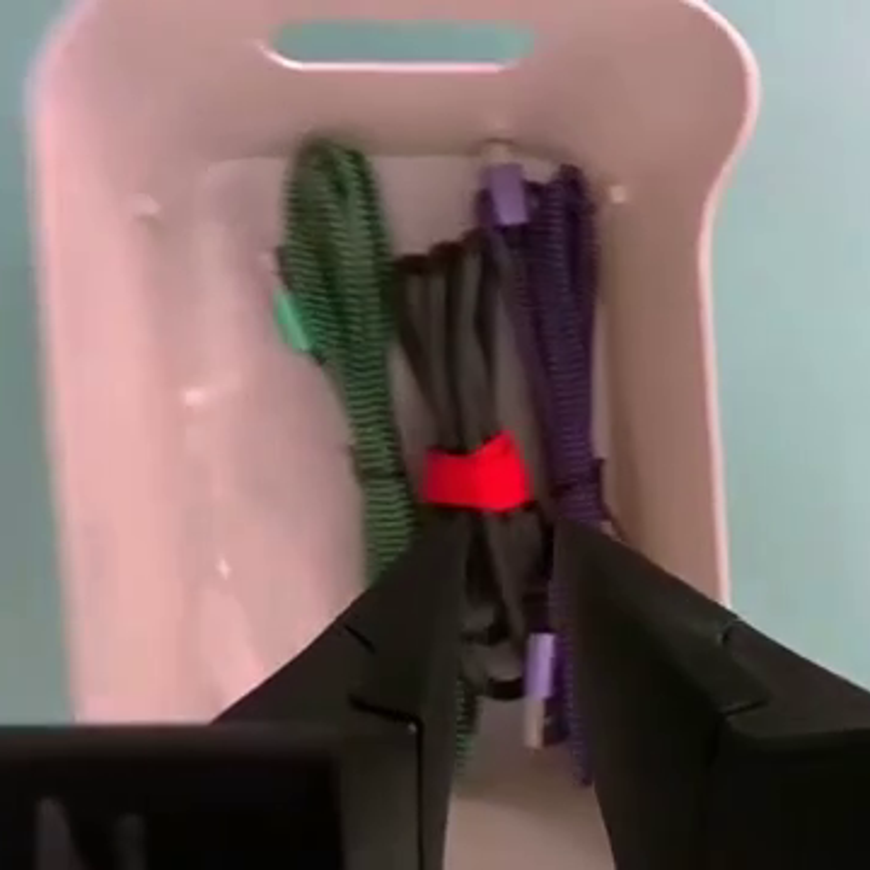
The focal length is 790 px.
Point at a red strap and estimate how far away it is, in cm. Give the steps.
Position in the image: (474, 482)
Endpoints: (421, 492), (522, 468)
Apparent size = √((522 − 421)² + (492 − 468)²) = 104 px
Real size ≈ 2.8 cm
Depth = focal length × real size ÷ apparent size = 790 × 2.8 ÷ 104 = 21.3 cm
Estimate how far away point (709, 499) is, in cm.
18.6
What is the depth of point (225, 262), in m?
0.211
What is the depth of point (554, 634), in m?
0.218
